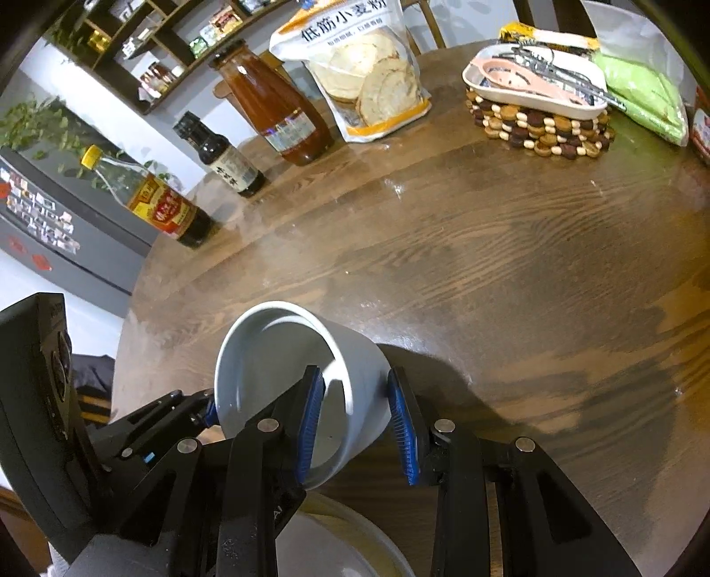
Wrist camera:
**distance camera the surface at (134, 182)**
25 centimeters

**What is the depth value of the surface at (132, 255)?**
96 centimeters

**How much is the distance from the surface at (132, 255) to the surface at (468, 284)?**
138 centimeters

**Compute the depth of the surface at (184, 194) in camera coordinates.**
120 centimeters

